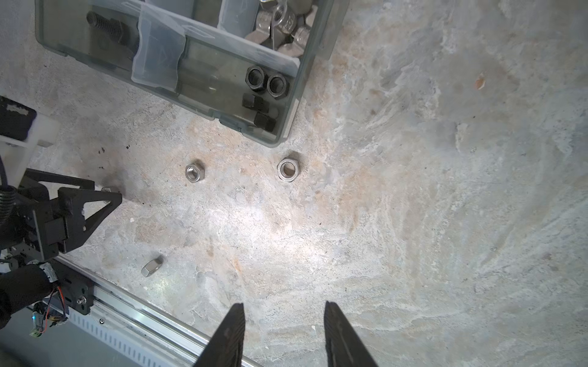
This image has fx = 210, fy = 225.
| gripper advance to level with the silver nut at (288, 168) (m) | 0.165 |
| horizontal and vertical TCP correction for the silver nut at (288, 168) (m; use signs: + is right and down) | 0.009, -0.008 |
